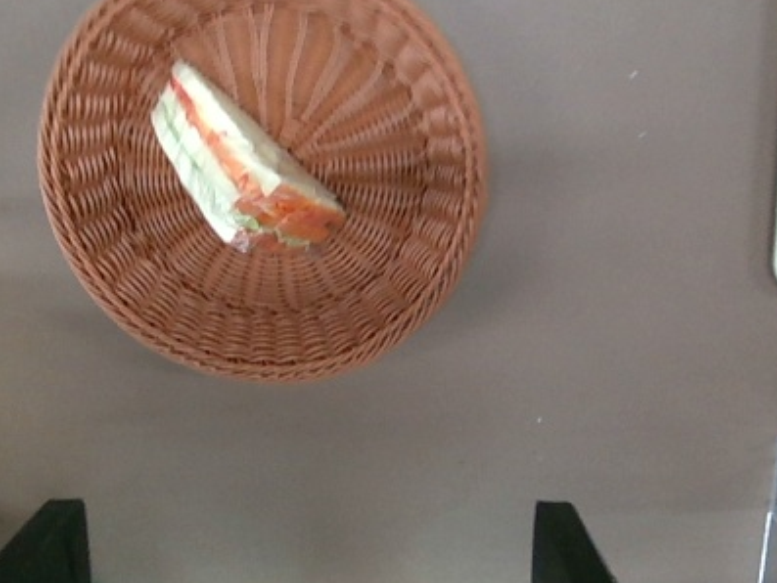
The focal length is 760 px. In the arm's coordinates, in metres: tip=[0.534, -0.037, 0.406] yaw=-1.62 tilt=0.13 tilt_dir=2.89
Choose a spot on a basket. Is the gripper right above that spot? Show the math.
Basket: pixel (304, 34)
Where the gripper would land: (367, 181)
Gap right in the picture ~ -0.041 m
Gap up in the picture ~ 0.100 m
Picture right, in the arm's axes = (cos(yaw), sin(yaw)) = (cos(-1.62), sin(-1.62)) = (-0.049, -0.999)
Picture up, in the arm's axes = (-sin(yaw), cos(yaw)) = (0.999, -0.049)
Move = gap right * picture right + gap up * picture up = -0.041 * (-0.049, -0.999) + 0.100 * (0.999, -0.049) = (0.102, 0.036) m
New position = tip + move = (0.534, -0.037) + (0.102, 0.036) = (0.636, -0.001) m
Distance to move = sqrt(0.102**2 + 0.036**2) = 0.108 m
Lined up (within 0.02 m)? 0.108 >= 0.02, so no
